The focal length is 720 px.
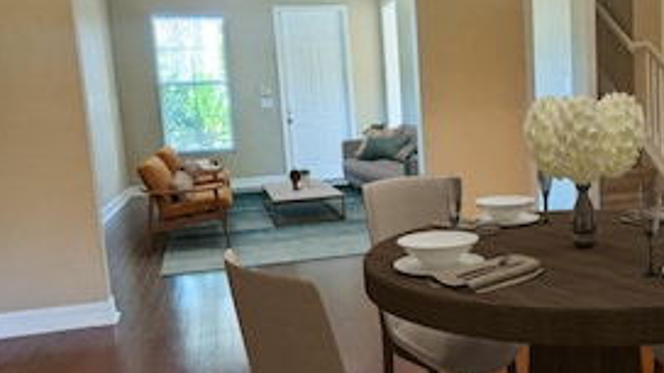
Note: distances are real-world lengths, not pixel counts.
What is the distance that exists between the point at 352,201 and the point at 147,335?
14.0ft

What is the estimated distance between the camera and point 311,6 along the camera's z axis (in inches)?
386

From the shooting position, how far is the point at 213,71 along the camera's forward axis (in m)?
9.78

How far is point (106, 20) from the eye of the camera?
30.5ft

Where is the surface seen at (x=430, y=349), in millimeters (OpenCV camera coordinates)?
(293, 475, 2074)

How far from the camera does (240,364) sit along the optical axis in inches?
134

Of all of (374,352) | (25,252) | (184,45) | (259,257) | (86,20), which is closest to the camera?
(374,352)

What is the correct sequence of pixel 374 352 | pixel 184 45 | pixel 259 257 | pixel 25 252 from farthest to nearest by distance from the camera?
pixel 184 45 → pixel 259 257 → pixel 25 252 → pixel 374 352

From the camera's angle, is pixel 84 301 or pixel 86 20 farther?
pixel 86 20

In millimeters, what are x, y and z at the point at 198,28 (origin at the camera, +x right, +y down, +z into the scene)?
(-1615, -2013, 9689)

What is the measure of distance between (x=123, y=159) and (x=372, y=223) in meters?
7.41

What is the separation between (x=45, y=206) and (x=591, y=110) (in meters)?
3.28

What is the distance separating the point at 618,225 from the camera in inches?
75.2

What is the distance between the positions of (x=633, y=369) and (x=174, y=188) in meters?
4.99

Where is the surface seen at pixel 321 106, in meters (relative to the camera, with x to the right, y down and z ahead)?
(-0.09, -1.09, 10.01)

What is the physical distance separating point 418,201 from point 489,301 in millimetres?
1254

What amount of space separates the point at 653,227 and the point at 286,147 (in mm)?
8644

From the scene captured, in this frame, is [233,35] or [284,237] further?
[233,35]

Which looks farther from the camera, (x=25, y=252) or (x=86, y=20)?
(x=86, y=20)

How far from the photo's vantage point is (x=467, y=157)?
14.9 ft

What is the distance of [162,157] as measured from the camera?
712cm

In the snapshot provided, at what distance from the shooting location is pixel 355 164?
8.40 meters

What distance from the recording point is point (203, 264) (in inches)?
220
